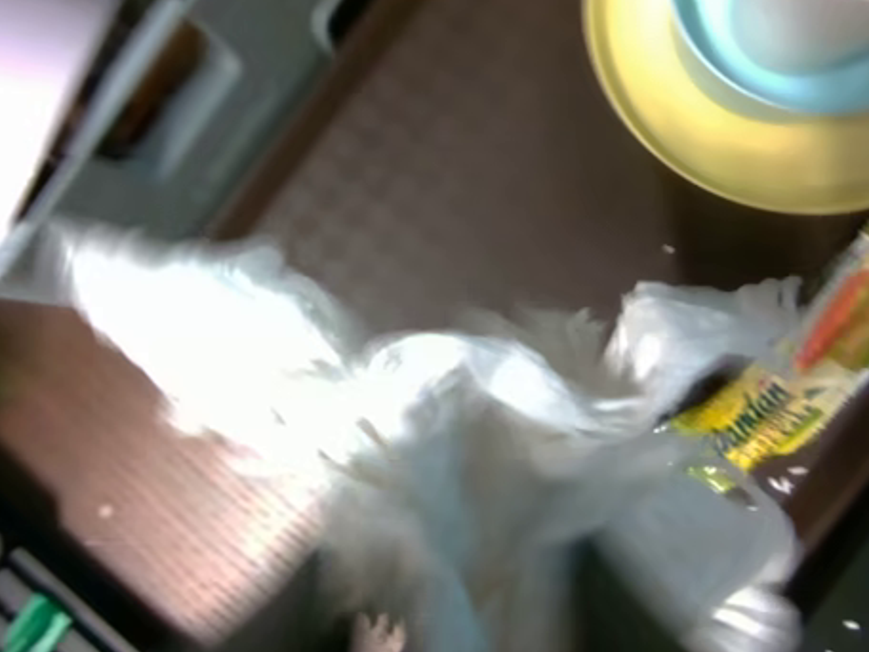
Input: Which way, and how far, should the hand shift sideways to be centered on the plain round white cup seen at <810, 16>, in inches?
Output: Roughly 4.9 inches to the right for the plain round white cup seen at <810, 16>.
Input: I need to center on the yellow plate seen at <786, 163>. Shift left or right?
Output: The answer is right.
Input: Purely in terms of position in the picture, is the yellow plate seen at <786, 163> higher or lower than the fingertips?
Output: In the picture, the yellow plate seen at <786, 163> appears higher than the fingertips.
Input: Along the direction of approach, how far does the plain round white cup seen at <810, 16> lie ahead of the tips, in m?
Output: 0.162 meters ahead.
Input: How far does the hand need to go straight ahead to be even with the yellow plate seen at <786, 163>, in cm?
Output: About 20.4 centimeters.
